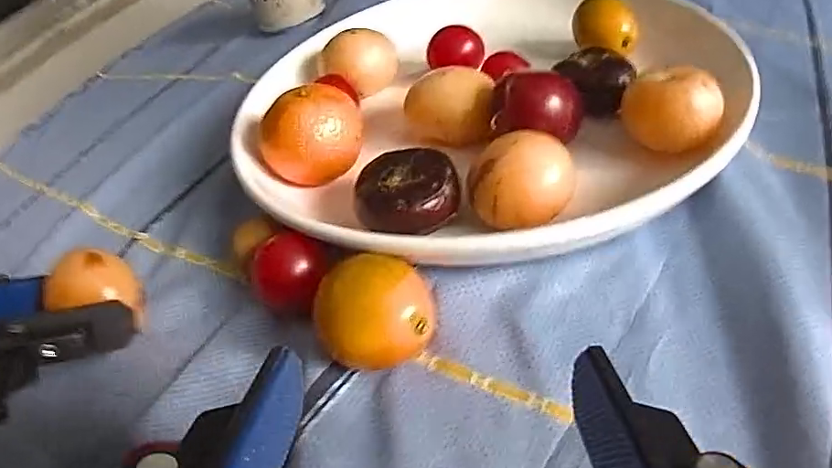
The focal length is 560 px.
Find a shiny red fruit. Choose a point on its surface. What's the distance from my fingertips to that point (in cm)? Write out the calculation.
Where the fingertips would meet: at (440, 373), depth ≈ 12.9 cm
Shiny red fruit: at (455, 44), depth ≈ 29.7 cm
Forward = object depth - fingertip depth = 29.7 - 12.9 = 16.8 cm
Right of the fingertips ≈ 1.0 cm
Down from the fingertips ≈ -13.2 cm
Distance = sqrt(forward^2 + right^2 + down^2) = sqrt(16.8^2 + 1.0^2 + (-13.2)^2) = 21.4 cm
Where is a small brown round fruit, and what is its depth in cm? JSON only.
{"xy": [669, 110], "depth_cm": 20.6}
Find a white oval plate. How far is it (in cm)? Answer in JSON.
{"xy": [624, 184], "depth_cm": 22.1}
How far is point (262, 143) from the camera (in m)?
0.241
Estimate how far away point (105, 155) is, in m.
0.363
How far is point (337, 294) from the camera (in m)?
0.171
